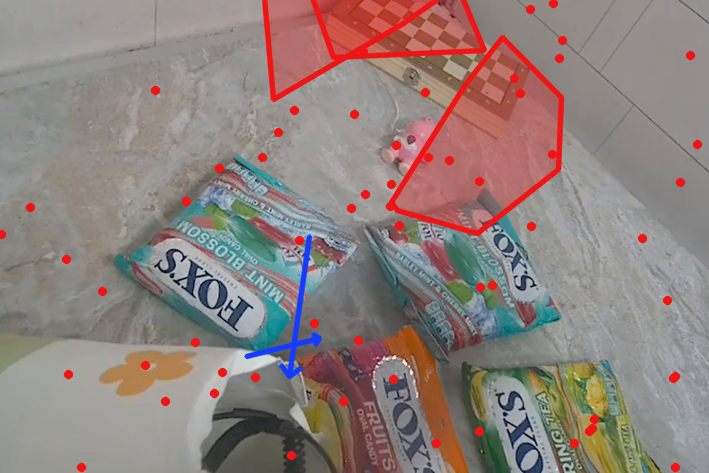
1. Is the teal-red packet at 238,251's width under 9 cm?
no
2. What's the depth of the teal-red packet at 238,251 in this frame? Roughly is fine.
around 46 cm
